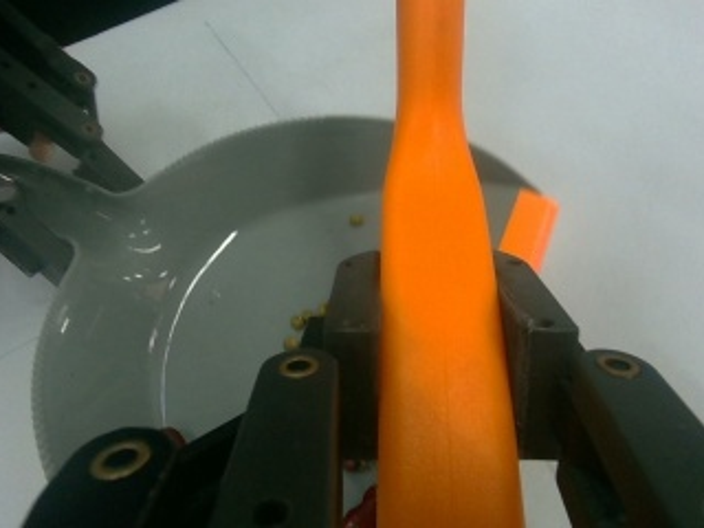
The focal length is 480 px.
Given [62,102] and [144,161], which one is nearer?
[62,102]

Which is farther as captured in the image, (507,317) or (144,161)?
(144,161)

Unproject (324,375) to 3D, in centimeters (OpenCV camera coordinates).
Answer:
(-0.4, 1.6, 7.0)

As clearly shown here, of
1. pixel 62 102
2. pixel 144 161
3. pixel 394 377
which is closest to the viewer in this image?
pixel 394 377

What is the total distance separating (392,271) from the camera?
9.2cm

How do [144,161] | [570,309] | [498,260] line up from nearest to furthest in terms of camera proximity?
[498,260] < [570,309] < [144,161]

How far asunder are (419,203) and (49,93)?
0.598 ft

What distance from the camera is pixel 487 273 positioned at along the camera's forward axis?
0.090 m

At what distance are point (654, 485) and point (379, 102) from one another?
232 mm

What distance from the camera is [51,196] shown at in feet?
0.652

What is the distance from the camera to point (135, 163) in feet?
0.868

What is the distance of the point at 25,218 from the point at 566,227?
209 mm

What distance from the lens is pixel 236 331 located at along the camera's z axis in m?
0.191

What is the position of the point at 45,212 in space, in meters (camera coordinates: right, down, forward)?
(-0.121, -0.021, 0.198)

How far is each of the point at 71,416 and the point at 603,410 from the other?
169mm

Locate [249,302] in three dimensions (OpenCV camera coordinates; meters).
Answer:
(-0.041, 0.016, 0.197)

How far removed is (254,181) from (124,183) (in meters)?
0.057

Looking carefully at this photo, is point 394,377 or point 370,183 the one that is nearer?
point 394,377

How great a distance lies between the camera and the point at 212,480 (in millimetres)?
66

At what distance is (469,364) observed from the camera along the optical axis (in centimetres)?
7.9

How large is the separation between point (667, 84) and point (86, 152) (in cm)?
26.2

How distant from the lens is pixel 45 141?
0.722ft

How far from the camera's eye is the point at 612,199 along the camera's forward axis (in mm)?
185
